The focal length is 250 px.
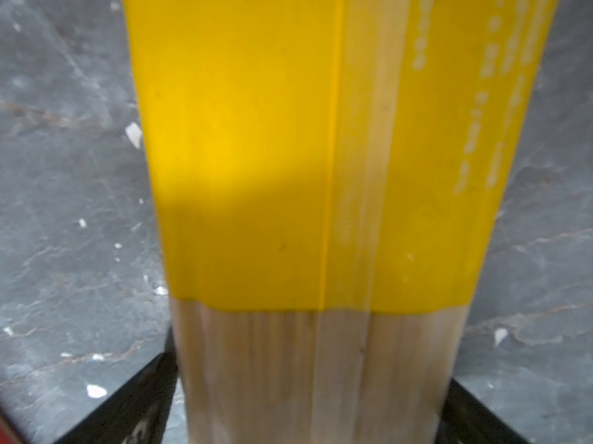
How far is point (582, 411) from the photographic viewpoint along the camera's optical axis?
10.6cm

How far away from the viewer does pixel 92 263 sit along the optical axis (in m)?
0.082

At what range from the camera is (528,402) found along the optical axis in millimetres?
104

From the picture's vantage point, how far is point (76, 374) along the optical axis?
9.6 cm

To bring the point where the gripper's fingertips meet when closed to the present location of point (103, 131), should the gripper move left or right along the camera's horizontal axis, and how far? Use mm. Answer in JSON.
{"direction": "left", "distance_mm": 53}

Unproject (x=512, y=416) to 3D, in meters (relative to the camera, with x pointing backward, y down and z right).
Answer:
(-0.107, 0.077, 0.091)

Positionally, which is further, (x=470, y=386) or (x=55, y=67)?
(x=470, y=386)

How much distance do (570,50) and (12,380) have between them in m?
0.213

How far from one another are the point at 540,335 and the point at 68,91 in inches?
6.75

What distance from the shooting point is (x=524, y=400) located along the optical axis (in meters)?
0.104

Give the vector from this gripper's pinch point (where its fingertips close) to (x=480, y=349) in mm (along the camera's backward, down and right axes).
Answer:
(-1, -5, 72)

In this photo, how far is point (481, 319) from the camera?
0.091m

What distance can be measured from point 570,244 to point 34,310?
0.185 m

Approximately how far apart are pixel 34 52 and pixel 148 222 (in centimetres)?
4.9

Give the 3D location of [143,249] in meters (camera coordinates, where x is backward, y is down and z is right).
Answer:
(-0.081, 0.009, -0.050)

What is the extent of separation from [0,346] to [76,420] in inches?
1.63

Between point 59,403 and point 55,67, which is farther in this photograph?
point 59,403

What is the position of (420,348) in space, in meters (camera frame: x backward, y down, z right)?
(-0.068, 0.033, 0.034)

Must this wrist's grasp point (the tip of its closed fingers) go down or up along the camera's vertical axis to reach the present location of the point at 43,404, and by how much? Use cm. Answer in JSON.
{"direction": "down", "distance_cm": 2.0}

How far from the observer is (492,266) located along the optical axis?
8.5 centimetres

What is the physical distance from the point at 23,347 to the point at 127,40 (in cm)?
11.0

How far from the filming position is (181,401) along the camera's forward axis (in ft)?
0.332

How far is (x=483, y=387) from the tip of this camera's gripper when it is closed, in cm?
7.9

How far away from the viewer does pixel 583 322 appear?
3.63 inches
